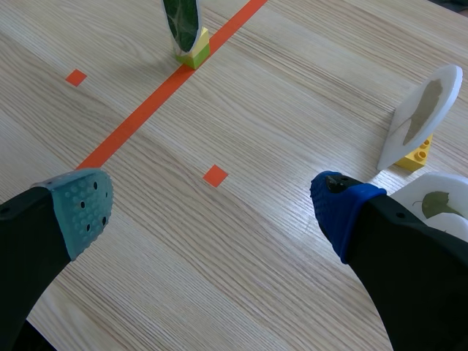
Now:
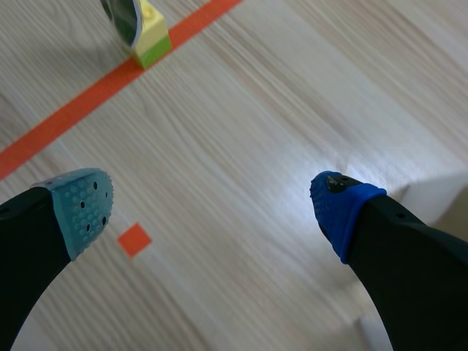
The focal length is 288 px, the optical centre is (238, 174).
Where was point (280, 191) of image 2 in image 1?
[308, 128]
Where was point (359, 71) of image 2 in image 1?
[340, 46]
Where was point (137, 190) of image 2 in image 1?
[209, 144]
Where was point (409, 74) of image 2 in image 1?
[375, 43]
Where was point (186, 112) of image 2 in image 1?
[230, 91]
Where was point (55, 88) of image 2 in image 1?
[136, 91]
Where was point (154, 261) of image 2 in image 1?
[233, 187]
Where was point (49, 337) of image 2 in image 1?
[171, 249]
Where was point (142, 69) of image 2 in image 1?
[194, 69]
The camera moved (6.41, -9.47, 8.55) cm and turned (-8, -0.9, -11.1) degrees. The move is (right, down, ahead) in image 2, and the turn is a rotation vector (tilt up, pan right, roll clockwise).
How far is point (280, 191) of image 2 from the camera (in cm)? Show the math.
In image 1: (308, 128)
Lens distortion: small
Corrected for the turn = (308, 128) rotated by (8, 0.9, 11.1) degrees = (327, 101)
Shift in y = 101 - 191 = -90 px
Pixels from centre = 101 - 174 = -73 px
Depth = (focal length * move down - pixels from centre * move ahead) / shift = (288 * (-9.47) - (-73) * 8.55) / (-90) = (-2727.36 - (-624.15)) / (-90) = -2103.21 / (-90) = 23.4 cm
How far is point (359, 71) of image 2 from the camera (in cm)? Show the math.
In image 1: (340, 46)
Lens distortion: small
Corrected for the turn = (340, 46) rotated by (8, 0.9, 11.1) degrees = (381, 19)
Shift in y = 19 - 71 = -52 px
Pixels from centre = 19 - 174 = -155 px
Depth = (focal length * move down - pixels from centre * move ahead) / shift = (288 * (-9.47) - (-155) * 8.55) / (-52) = (-2727.36 - (-1325.25)) / (-52) = -1402.11 / (-52) = 27.0 cm
